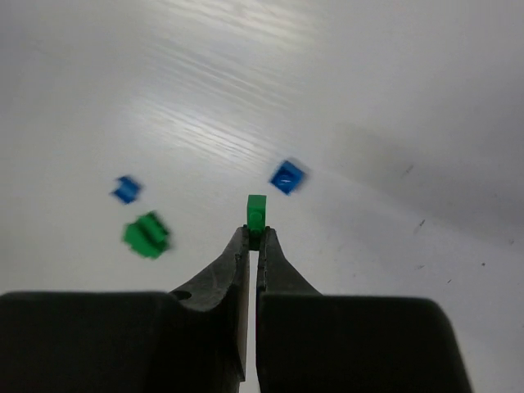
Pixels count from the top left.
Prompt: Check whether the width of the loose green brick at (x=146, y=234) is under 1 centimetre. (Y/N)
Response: N.

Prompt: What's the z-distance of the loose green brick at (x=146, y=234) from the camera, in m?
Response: ~0.251 metres.

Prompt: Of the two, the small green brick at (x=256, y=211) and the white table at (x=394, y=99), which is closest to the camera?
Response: The small green brick.

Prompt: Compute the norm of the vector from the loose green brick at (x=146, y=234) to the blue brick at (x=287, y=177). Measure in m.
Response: ~0.125 metres.

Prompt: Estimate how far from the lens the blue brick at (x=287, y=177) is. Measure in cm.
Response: ~20.4 centimetres.

